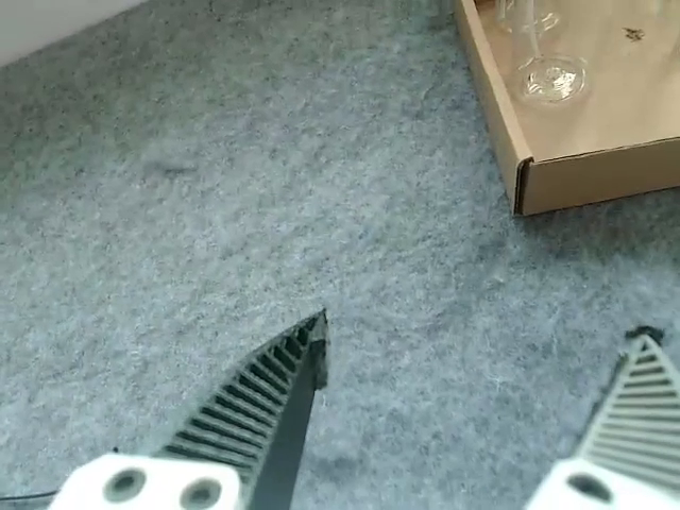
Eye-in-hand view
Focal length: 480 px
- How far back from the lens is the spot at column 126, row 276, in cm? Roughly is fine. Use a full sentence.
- The spot at column 126, row 276 lies at roughly 26 centimeters from the camera.
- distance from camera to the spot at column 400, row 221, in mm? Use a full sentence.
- In this image, the depth of the spot at column 400, row 221 is roughly 233 millimeters.
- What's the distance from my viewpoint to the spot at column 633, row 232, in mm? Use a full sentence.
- From where the picture was taken, the spot at column 633, row 232 is about 201 millimeters away.
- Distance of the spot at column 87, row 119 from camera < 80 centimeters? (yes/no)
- yes
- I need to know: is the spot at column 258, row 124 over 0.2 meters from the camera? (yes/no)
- yes
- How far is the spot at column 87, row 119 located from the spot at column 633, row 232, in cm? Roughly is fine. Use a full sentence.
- The actual distance between the spot at column 87, row 119 and the spot at column 633, row 232 is close to 34 centimeters.
